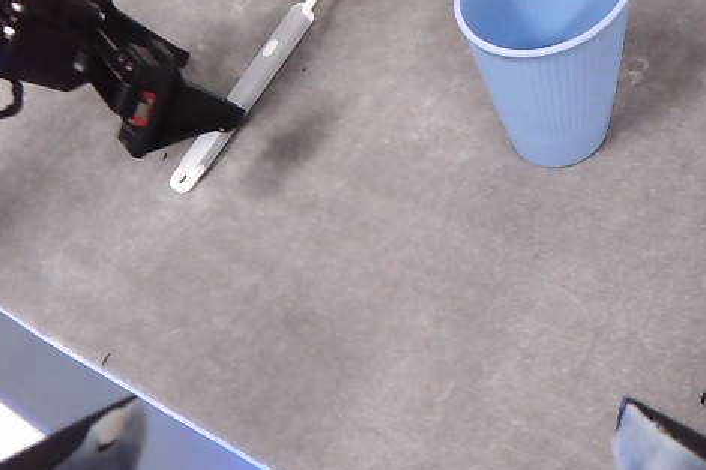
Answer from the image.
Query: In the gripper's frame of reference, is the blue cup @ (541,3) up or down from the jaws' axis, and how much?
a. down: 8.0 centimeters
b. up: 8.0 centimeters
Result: b
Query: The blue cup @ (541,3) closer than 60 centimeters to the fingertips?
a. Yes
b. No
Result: a
